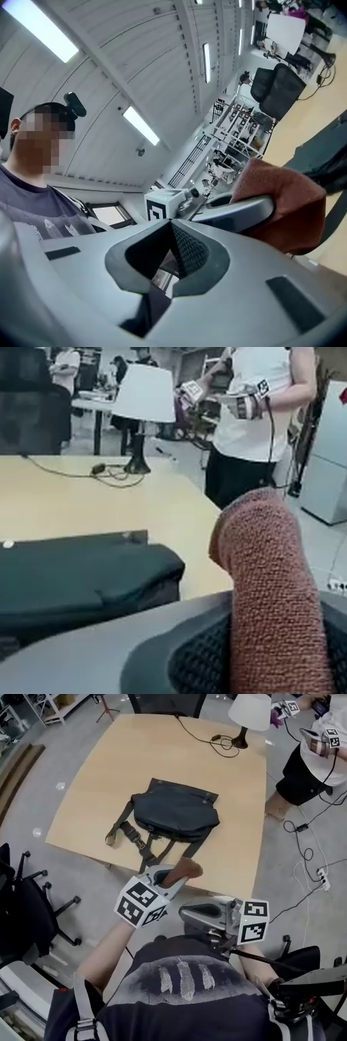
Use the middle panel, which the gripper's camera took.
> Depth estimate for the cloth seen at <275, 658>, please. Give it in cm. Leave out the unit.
6.8
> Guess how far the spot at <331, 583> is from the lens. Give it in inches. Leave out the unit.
56.8
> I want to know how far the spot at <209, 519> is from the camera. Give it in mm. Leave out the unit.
639
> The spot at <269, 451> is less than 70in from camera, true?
yep
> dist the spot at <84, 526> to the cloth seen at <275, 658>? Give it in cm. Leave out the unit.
54.5
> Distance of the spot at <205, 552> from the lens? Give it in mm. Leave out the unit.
513
